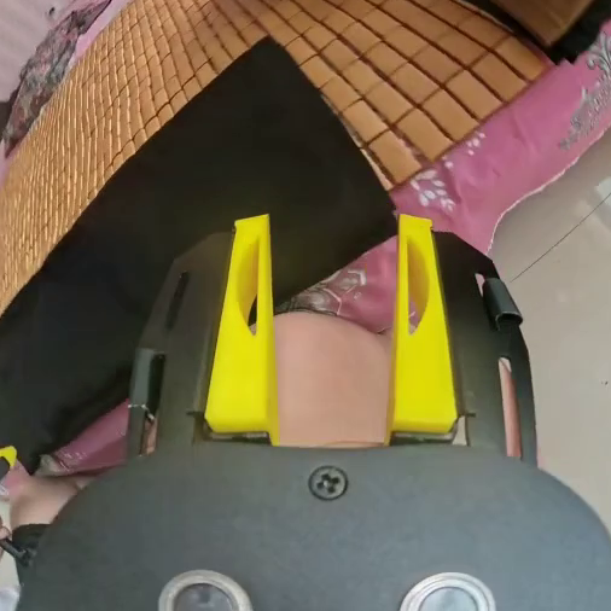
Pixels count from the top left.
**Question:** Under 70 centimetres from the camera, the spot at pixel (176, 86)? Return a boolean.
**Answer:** True

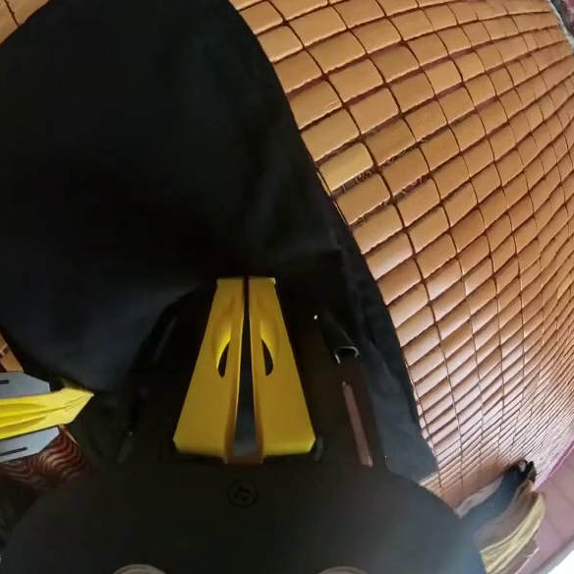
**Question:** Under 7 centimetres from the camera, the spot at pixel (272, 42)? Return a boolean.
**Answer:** False

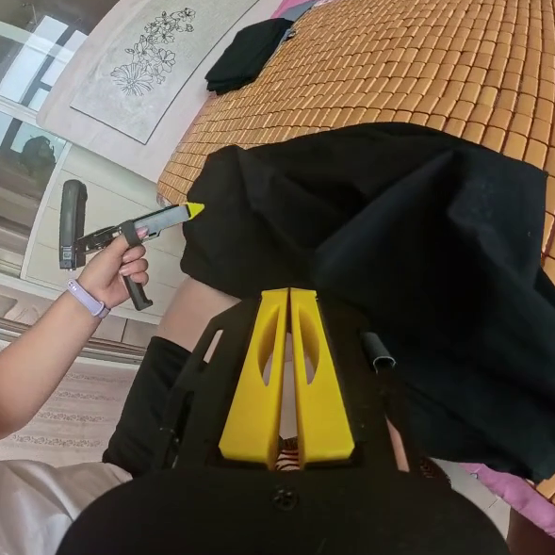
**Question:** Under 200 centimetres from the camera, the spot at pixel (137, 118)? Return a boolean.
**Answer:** True

